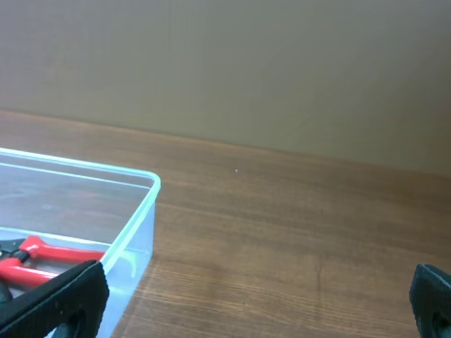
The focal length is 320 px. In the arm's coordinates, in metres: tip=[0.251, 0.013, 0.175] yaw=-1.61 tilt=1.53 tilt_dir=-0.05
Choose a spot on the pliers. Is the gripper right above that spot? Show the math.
Pliers: at (4, 255)
Going straight down, the gripper lands: below the image
Gap right in the image ≈ -0.231 m
Gap up in the image ≈ 0.162 m
Image right, in the arm's axes = (cos(yaw), sin(yaw)) = (cos(-1.61), sin(-1.61)) = (-0.039, -0.999)
Image up, in the arm's axes = (-sin(yaw), cos(yaw)) = (0.999, -0.039)
Move = gap right · image right + gap up · image up = -0.231 · (-0.039, -0.999) + 0.162 · (0.999, -0.039) = (0.171, 0.224) m
Target = tip + move = (0.251, 0.013) + (0.171, 0.224) = (0.422, 0.237) m
Length of the move = √(0.171² + 0.224²) = 0.282 m
Lined up (within 0.02 m)? 0.282 ≥ 0.02, so no
